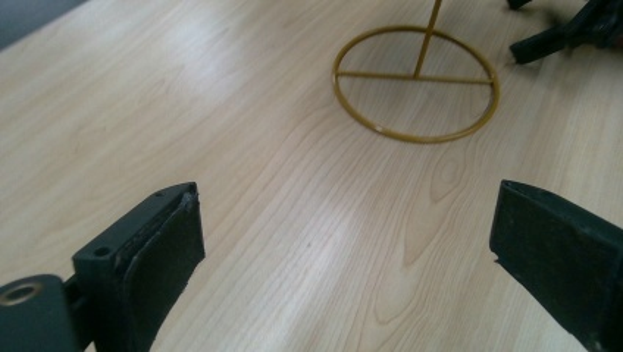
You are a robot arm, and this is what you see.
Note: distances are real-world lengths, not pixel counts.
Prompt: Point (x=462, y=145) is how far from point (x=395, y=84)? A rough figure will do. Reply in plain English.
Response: Taking depth into account, point (x=395, y=84) and point (x=462, y=145) are 95 millimeters apart.

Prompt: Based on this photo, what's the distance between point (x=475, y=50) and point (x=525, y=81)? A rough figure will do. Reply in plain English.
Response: The segment joining point (x=475, y=50) and point (x=525, y=81) has a length of 60 millimeters.

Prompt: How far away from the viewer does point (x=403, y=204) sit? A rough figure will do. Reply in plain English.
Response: The z-distance from the camera to point (x=403, y=204) is 259 millimeters.

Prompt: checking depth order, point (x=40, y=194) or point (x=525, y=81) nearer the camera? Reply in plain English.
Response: Of the two, point (x=40, y=194) and point (x=525, y=81), the one nearest the camera is point (x=40, y=194).

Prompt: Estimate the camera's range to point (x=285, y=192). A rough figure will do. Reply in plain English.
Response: The camera's distance to point (x=285, y=192) comes out to 268 millimeters.

